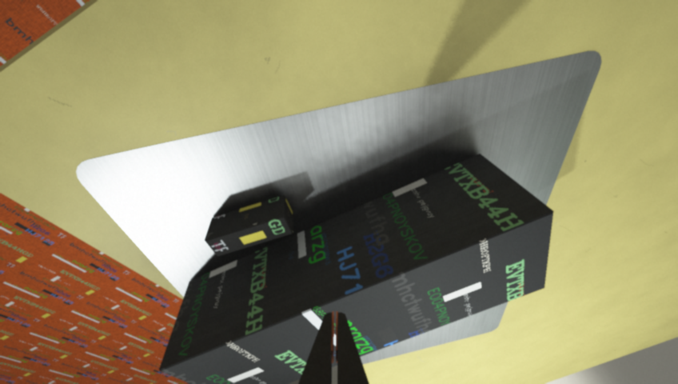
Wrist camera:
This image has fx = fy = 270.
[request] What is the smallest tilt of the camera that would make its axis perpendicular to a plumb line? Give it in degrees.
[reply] 54°.
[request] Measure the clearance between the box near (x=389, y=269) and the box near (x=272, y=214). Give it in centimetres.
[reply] 2.2 centimetres.
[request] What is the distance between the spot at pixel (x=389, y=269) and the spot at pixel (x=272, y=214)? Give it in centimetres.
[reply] 8.4 centimetres.
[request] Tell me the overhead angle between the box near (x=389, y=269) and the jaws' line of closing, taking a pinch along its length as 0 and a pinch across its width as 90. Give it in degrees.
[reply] 22°.
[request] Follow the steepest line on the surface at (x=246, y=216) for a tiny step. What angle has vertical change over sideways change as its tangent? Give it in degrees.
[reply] 90°.
